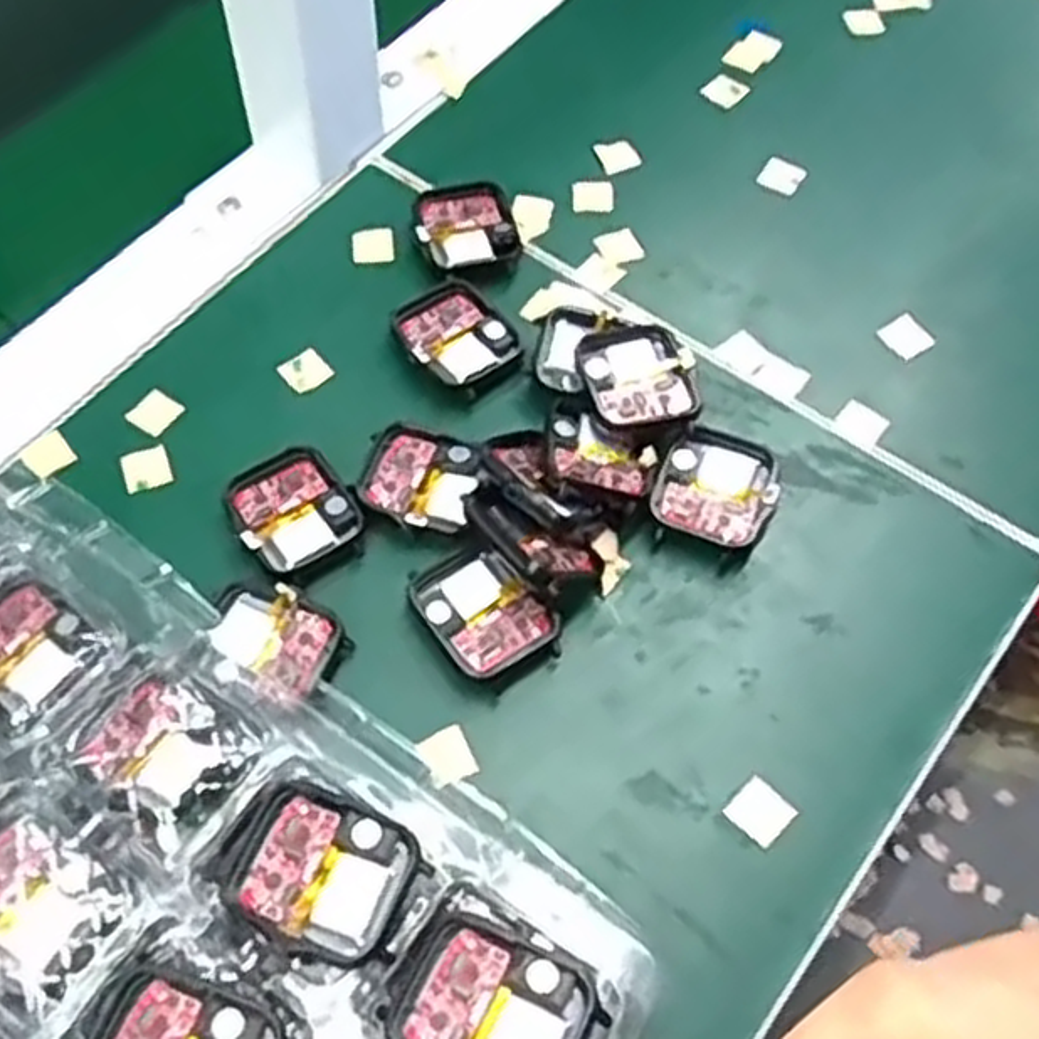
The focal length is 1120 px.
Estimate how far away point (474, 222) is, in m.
0.432
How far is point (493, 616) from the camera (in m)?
0.351
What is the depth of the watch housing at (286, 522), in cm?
37.2
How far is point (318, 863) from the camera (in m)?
0.276
